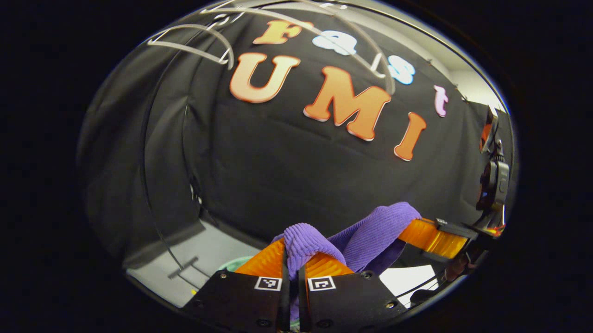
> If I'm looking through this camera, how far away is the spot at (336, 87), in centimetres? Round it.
The camera is 55 centimetres from the spot at (336, 87).
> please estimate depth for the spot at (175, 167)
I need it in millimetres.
Looks like 597 millimetres.
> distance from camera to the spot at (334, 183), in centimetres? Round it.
About 69 centimetres from the camera.
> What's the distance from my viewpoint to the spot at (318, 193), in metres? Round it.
Depth: 0.72 metres.
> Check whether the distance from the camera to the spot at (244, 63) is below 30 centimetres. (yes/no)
No
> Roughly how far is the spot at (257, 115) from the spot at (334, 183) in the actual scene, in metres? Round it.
I'd say 0.53 metres.
